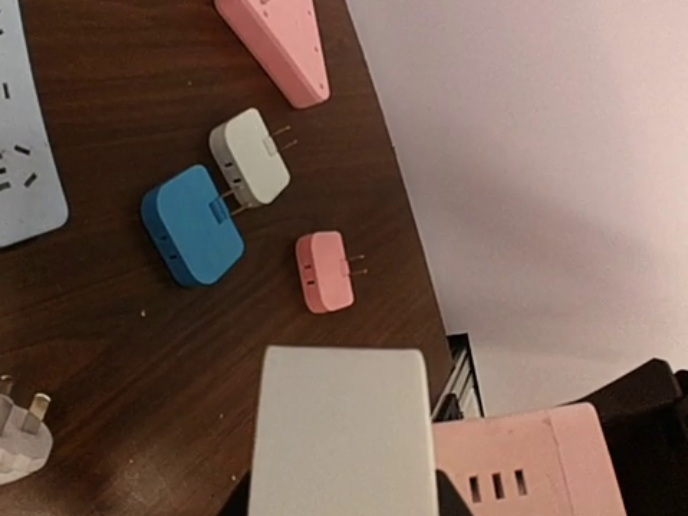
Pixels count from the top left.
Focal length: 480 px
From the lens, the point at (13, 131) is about 16.6 centimetres away.
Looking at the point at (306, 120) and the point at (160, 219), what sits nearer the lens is the point at (160, 219).
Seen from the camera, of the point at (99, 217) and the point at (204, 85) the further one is the point at (204, 85).
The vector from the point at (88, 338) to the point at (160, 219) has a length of 7.6 centimetres.
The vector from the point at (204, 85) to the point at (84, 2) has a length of 11.0 centimetres.
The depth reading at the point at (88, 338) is 21.3 centimetres.
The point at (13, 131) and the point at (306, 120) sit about 30.2 centimetres from each other.
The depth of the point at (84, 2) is 23.2 centimetres.
